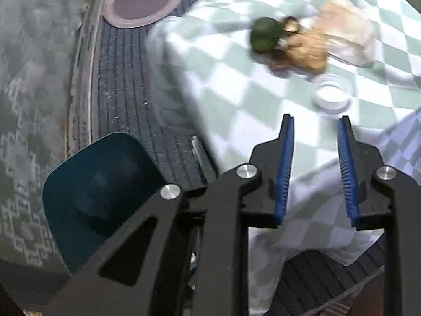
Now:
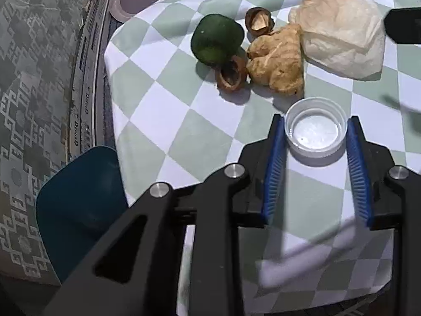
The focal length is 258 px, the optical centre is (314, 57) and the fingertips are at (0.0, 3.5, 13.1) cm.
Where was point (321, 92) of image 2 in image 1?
[335, 72]
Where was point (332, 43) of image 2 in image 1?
[342, 42]
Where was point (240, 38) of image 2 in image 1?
[282, 35]
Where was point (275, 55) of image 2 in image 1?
[309, 46]
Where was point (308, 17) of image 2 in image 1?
[325, 24]
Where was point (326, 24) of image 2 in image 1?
[337, 30]
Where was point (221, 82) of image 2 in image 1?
[271, 63]
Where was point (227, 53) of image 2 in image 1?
[273, 44]
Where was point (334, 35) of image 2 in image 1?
[343, 36]
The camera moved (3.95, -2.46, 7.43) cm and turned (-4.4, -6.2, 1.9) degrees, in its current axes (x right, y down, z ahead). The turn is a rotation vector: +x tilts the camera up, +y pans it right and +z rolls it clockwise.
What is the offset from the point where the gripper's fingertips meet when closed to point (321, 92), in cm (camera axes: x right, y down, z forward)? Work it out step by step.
Same point in image 1: (335, 72)
Lens distortion: small
Without the rotation = (335, 72) rotated by (4.4, 6.2, -1.9) degrees = (364, 51)
Disparity in x = 364 − 321 = 43 px
Pixels from centre = 364 − 314 = 50 px
Depth = (focal length × move right − pixels from centre × move ahead) ÷ disparity = (258 × 3.95 − 50 × 7.43) ÷ 43 = (1019.1 − 371.5) ÷ 43 = 647.6 ÷ 43 = 15.1 cm
Right of the camera = (x − centre x) × depth ÷ focal length = (321 − 314) × 15.1 ÷ 258 = 0.4 cm
Down from the camera = (y − centre y) × depth ÷ focal length = (92 − 57) × 15.1 ÷ 258 = 2.0 cm
Offset = (right, down, depth) − fingertips = (0.4, 2.0, 15.1) − (0.0, 3.5, 13.1) = (0.4, -1.5, 2.0) cm
Between the fingers? no
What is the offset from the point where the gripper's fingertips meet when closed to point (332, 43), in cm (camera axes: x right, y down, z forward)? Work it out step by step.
Same point in image 1: (342, 42)
Lens distortion: small
Without the rotation = (342, 42) rotated by (4.4, 6.2, -1.9) degrees = (370, 20)
Disparity in x = 370 − 332 = 38 px
Pixels from centre = 370 − 314 = 56 px
Depth = (focal length × move right − pixels from centre × move ahead) ÷ disparity = (258 × 3.95 − 56 × 7.43) ÷ 38 = (1019.1 − 416.08) ÷ 38 = 603.02 ÷ 38 = 15.9 cm
Right of the camera = (x − centre x) × depth ÷ focal length = (332 − 314) × 15.9 ÷ 258 = 1.1 cm
Down from the camera = (y − centre y) × depth ÷ focal length = (43 − 57) × 15.9 ÷ 258 = -0.9 cm
Offset = (right, down, depth) − fingertips = (1.1, -0.9, 15.9) − (0.0, 3.5, 13.1) = (1.1, -4.4, 2.8) cm
Between the fingers? no
